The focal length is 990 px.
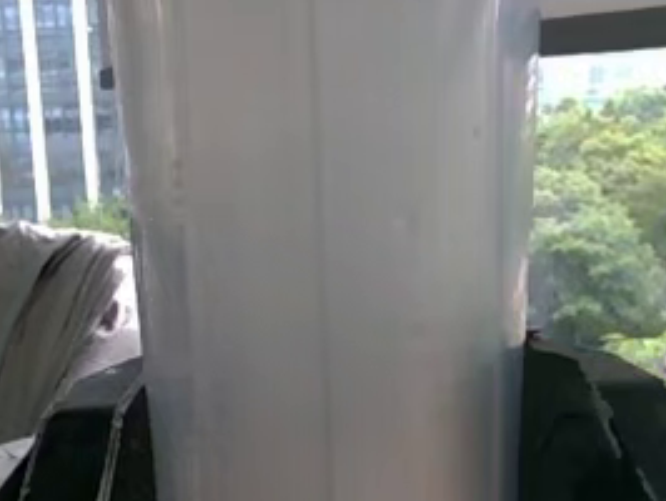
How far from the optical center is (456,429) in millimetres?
79

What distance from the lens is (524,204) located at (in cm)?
8.3

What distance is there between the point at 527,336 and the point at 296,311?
0.03 meters

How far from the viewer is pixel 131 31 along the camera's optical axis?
0.08 metres

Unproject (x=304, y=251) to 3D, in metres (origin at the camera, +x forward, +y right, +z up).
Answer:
(0.075, -0.002, 0.000)

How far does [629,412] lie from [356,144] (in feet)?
0.09

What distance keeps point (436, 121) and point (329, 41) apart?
10 mm

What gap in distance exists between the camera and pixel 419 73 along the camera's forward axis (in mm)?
75

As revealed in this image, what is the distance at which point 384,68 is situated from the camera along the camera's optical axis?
74 mm

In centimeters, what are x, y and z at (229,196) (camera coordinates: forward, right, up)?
(7.6, -0.8, 0.4)

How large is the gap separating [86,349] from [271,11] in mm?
958

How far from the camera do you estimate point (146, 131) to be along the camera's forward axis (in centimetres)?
7.9

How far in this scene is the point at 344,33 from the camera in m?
0.07

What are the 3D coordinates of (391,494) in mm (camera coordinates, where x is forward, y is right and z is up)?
(78, 5, -19)

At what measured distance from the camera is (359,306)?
7.5 cm

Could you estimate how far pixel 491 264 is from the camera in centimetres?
8.0

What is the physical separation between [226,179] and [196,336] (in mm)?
13
